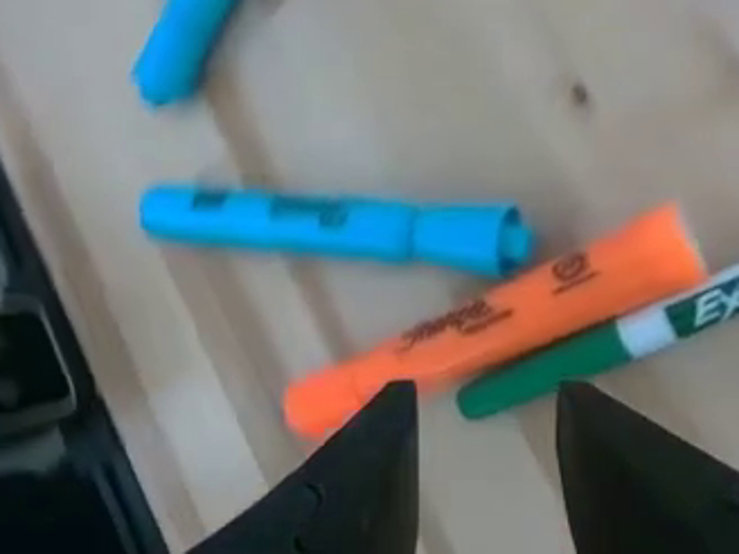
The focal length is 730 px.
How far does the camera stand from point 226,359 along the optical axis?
23.9cm

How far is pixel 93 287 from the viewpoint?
0.269m

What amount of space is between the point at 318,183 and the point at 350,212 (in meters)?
0.027

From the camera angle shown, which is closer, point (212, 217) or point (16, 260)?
point (212, 217)

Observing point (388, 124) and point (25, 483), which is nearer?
point (388, 124)

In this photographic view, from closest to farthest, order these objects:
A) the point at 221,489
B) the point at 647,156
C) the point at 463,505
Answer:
the point at 647,156 < the point at 463,505 < the point at 221,489

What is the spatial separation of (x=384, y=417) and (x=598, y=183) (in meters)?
0.107

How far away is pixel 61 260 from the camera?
278 mm

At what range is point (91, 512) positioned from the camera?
26.9 centimetres

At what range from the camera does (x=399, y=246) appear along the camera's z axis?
18.7cm

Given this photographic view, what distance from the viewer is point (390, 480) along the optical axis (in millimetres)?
74

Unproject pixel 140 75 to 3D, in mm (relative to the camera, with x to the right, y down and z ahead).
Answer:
(-69, -61, 226)

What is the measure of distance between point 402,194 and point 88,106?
5.10 inches

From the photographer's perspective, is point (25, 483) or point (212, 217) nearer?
point (212, 217)

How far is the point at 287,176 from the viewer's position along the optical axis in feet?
0.728

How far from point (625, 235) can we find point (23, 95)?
0.231 metres

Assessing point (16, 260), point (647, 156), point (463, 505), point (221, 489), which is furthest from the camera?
point (16, 260)

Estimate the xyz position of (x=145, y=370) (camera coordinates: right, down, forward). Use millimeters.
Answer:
(-77, 32, 259)

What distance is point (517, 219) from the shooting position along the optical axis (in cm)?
17.9

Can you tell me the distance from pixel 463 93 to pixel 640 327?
0.250 ft

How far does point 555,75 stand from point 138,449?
189mm

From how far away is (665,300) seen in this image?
6.25 inches

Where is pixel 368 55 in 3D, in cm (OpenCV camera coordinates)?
(0.0, -6.2, 20.5)
